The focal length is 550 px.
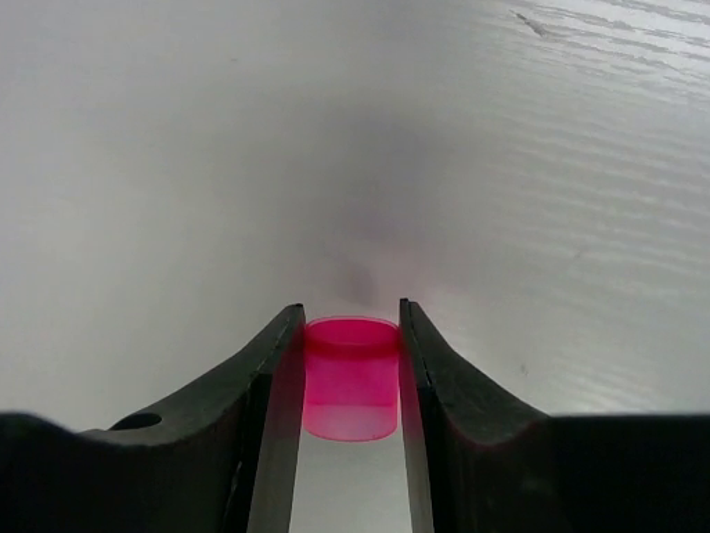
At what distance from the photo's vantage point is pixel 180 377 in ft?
0.671

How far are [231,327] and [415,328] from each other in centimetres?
9.3

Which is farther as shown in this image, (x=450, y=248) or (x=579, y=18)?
(x=450, y=248)

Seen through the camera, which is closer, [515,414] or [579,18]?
[515,414]

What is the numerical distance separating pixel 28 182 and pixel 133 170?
42 mm

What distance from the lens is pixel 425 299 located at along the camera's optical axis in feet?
0.575

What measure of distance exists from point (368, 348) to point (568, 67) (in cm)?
9.4

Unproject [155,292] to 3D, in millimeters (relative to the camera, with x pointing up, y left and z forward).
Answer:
(-9, 70, 196)

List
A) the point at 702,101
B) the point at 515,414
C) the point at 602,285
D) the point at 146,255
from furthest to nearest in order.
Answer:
1. the point at 146,255
2. the point at 602,285
3. the point at 702,101
4. the point at 515,414

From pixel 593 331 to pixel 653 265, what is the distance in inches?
1.06

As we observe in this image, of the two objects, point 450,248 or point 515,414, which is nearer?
point 515,414

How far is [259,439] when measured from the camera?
0.081m

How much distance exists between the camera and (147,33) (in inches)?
6.62

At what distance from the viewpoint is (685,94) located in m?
0.142

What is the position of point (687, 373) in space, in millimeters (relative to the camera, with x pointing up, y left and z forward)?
(-33, -102, 165)

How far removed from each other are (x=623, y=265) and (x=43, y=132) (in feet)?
0.633

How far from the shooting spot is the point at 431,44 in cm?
15.2

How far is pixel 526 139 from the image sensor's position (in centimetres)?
15.4

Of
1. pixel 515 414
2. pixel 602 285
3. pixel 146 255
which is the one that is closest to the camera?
pixel 515 414

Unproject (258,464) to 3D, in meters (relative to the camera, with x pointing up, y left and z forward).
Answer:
(-0.028, 0.014, 0.079)

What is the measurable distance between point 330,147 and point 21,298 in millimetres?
134

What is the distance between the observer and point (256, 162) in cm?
17.3

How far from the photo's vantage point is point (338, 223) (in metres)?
0.174
